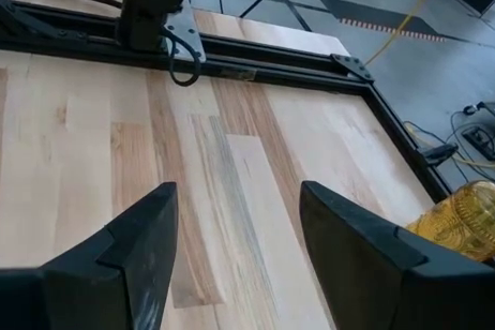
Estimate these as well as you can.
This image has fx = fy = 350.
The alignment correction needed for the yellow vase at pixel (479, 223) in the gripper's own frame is 24.2 centimetres right and 12.9 centimetres down.
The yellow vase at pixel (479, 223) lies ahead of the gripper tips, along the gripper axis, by 17.3 centimetres.
